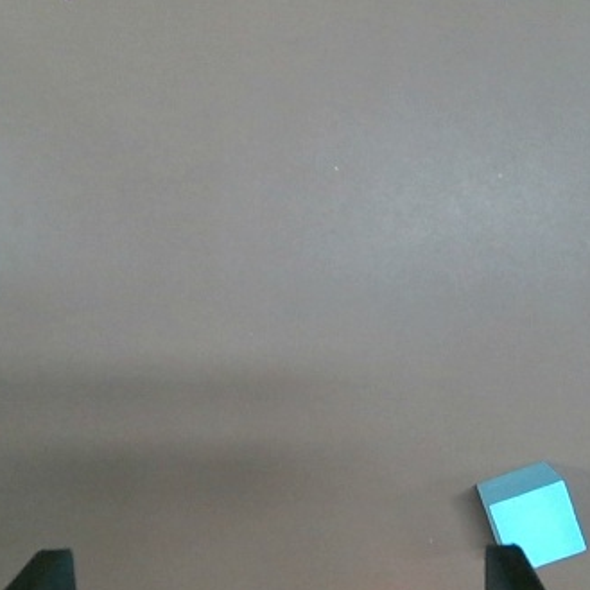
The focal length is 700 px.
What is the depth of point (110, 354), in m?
0.60
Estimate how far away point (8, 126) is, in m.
0.59
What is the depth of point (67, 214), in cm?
59.5
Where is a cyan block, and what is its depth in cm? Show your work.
Location: (526, 501)
Endpoints: (515, 470), (548, 561)
Apparent size = sqrt((548 - 515)^2 + (561 - 470)^2) = 97 px
True size: about 7.5 cm
Depth = focal length * true size / apparent size = 700 * 7.5 / 97 = 54.1 cm
